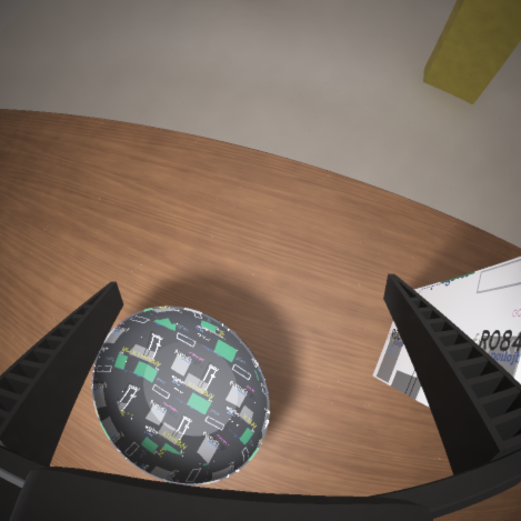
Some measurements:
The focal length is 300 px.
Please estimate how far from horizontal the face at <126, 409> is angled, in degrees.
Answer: 48
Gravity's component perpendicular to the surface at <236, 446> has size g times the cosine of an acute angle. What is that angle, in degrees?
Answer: 51
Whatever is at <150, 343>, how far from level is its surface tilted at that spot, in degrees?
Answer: 38
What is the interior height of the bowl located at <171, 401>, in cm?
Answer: 5.6
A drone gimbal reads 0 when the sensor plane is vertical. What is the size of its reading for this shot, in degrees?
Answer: 78
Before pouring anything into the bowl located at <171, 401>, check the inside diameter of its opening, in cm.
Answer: 18.6
